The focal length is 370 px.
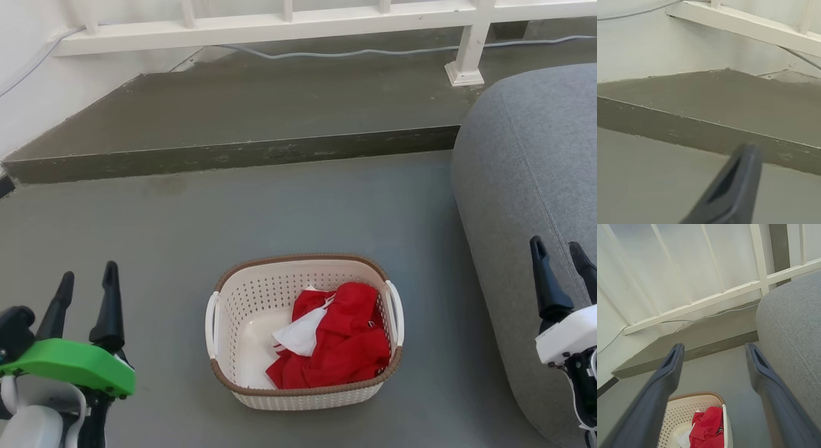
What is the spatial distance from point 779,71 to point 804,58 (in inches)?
3.33

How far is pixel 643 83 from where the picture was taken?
0.88 metres

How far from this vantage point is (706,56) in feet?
3.11

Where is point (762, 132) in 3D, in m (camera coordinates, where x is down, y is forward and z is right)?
(0.042, 0.794, 0.113)

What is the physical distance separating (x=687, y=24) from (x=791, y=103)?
0.974 ft

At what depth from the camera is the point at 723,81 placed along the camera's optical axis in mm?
938

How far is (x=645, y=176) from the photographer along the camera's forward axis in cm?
75.9

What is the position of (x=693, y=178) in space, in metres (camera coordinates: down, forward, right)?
(0.131, 0.770, -0.029)

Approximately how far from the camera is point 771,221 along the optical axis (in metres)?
0.69

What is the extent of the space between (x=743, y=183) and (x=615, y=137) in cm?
77.6

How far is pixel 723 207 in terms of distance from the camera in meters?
0.08

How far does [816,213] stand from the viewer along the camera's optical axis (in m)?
0.72

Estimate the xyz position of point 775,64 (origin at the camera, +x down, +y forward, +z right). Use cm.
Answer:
(-13.4, 103.9, 18.3)

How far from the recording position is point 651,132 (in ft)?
2.75

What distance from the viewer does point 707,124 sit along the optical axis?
0.80m

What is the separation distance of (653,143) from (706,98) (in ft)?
0.48

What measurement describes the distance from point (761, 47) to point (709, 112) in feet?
0.89
